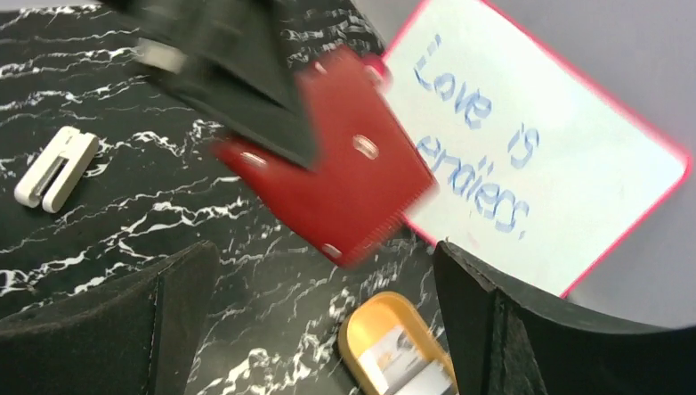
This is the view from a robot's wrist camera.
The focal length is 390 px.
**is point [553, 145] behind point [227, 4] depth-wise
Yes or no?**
yes

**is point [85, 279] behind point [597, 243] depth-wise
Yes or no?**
no

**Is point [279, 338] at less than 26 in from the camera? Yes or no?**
yes

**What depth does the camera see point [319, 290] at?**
19.9 in

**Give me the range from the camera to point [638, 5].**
19.5 in

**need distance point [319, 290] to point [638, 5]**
21.6 in

